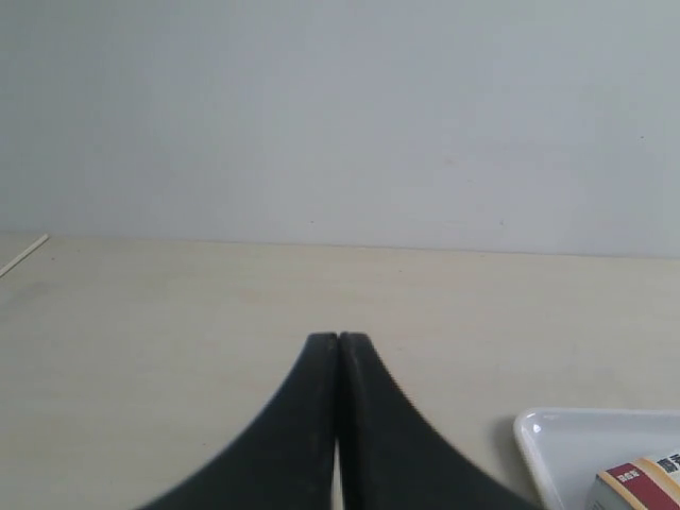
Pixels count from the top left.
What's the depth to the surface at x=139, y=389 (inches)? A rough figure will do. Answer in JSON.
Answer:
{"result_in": 17}
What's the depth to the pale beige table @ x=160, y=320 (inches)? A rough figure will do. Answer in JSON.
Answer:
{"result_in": 21}
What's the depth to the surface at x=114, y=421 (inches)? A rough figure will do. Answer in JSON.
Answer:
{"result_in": 16}
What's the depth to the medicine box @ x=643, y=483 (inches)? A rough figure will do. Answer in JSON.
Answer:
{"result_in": 12}
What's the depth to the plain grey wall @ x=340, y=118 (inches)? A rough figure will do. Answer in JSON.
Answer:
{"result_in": 25}
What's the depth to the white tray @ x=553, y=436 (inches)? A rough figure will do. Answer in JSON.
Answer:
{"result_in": 16}
